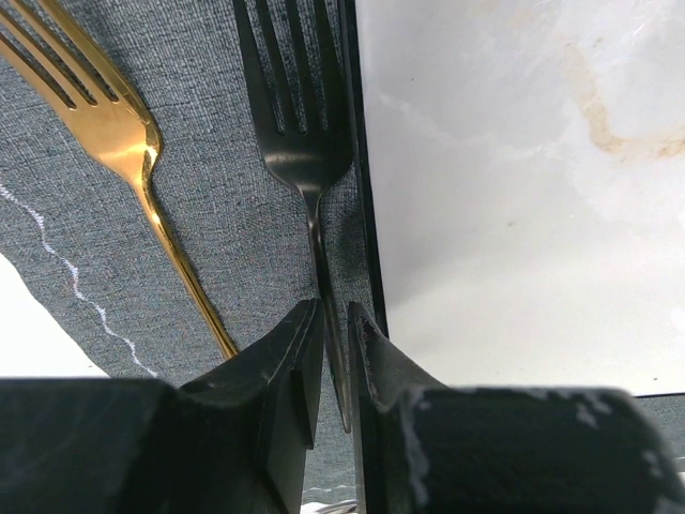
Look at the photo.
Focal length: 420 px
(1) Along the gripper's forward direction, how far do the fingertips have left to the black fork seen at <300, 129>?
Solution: 0.022 metres.
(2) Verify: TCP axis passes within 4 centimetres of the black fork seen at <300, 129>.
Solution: No.
